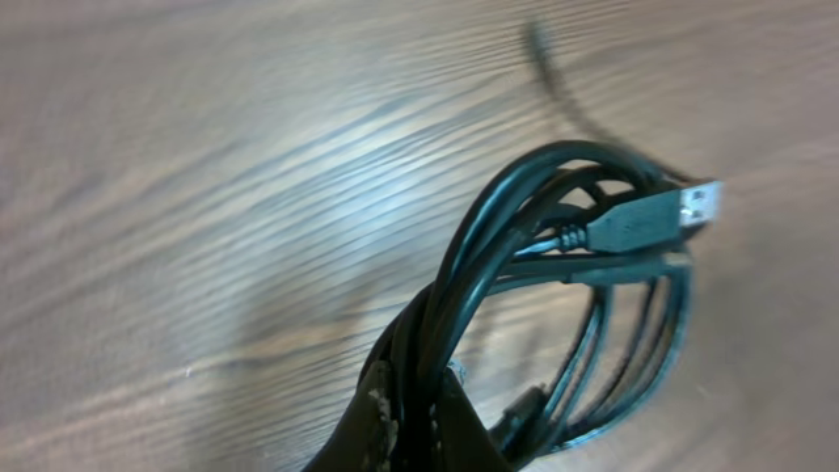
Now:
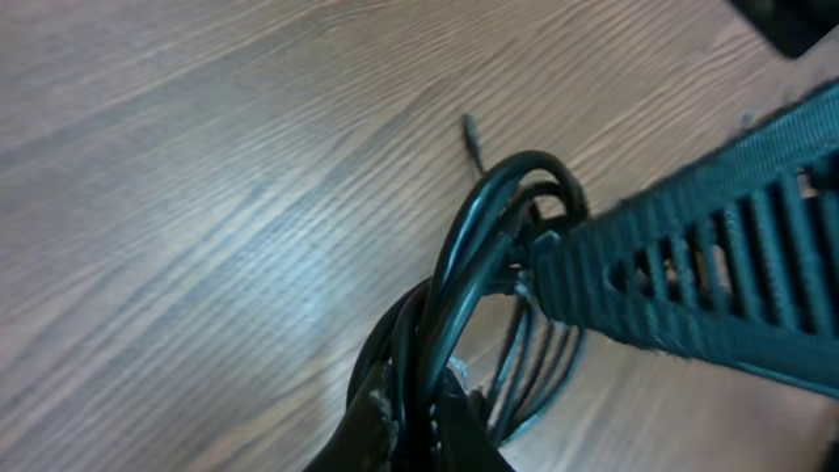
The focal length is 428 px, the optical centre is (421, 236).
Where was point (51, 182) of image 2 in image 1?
[209, 40]
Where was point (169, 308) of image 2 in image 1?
[276, 194]
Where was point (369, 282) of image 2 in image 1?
hidden
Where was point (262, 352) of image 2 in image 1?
[347, 266]
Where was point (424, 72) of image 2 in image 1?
[599, 32]
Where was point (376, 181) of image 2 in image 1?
[511, 134]
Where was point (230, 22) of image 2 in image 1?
out of view
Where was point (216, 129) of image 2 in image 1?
[370, 31]
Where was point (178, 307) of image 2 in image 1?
[285, 195]
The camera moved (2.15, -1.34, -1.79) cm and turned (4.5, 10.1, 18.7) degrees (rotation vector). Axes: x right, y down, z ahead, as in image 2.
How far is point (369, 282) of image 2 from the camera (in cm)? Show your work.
In image 1: hidden, so can't triangulate
Estimated depth: about 30.1 cm
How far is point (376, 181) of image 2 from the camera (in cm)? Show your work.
In image 1: (511, 134)
Lens distortion: small
Corrected for the turn = (511, 134) rotated by (-4.5, -10.1, -18.7) degrees = (404, 159)
Shift in x = 404 - 376 = 28 px
Pixels from centre = 404 - 421 = -17 px
Depth = (focal length * move right - pixels from centre * move ahead) / shift = (428 * 2.15 - (-17) * (-1.79)) / 28 = (920.2 - 30.43) / 28 = 889.77 / 28 = 31.8 cm
